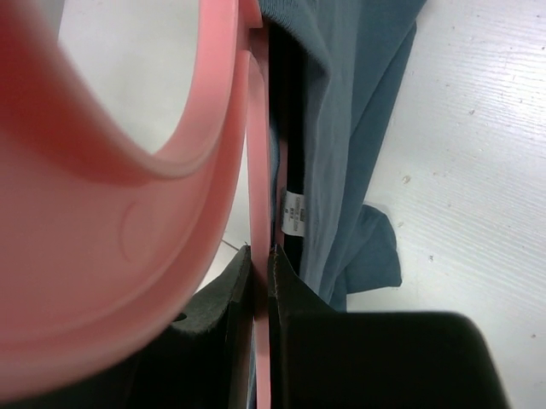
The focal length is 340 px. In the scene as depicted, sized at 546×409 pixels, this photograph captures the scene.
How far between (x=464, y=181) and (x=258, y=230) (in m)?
0.269

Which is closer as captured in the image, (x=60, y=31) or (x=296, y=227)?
(x=296, y=227)

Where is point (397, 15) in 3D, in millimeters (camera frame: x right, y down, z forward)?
(110, -172, 299)

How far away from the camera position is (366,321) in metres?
0.034

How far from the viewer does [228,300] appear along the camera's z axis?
0.284ft

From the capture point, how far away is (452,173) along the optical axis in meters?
0.322

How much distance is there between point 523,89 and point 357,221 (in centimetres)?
18.6

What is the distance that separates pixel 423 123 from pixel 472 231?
0.114 metres

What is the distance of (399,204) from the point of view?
1.135 ft

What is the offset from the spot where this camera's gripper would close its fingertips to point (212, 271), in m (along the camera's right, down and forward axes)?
(-0.079, 0.068, 0.308)

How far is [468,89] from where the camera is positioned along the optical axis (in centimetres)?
31.2

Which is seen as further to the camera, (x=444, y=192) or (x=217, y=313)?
(x=444, y=192)

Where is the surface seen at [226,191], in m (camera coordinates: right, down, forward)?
(-0.015, -0.005, 0.107)

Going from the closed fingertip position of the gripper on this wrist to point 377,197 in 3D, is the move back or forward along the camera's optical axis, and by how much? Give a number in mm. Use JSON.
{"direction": "forward", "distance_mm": 207}

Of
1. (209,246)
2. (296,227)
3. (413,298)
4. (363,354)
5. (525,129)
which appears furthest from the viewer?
(413,298)

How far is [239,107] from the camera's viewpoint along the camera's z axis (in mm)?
108

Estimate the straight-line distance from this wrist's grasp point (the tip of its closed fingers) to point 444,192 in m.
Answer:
0.248

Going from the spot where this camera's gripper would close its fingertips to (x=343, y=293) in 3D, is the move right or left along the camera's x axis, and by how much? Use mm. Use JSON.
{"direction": "right", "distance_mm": 78}

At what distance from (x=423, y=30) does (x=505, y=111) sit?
0.110 metres

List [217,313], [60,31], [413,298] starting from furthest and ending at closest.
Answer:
[60,31]
[413,298]
[217,313]

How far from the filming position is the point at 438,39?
32.1 centimetres

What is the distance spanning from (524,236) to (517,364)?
4.66 inches

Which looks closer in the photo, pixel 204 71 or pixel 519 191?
pixel 204 71

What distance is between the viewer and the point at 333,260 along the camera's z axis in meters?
0.330

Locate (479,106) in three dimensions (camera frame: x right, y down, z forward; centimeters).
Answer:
(18.9, -9.4, 30.9)

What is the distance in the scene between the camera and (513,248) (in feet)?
0.994

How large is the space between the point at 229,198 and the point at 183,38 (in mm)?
434
